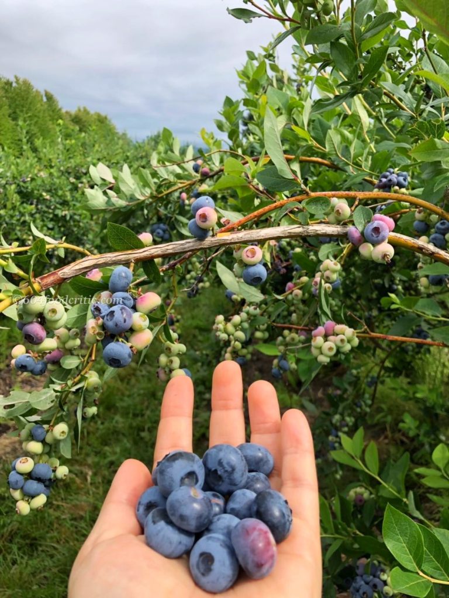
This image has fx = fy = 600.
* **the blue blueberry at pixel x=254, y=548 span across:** 0.5 inches.
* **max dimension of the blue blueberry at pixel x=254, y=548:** 0.7 inches.
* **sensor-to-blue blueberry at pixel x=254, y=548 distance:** 7.3 inches.
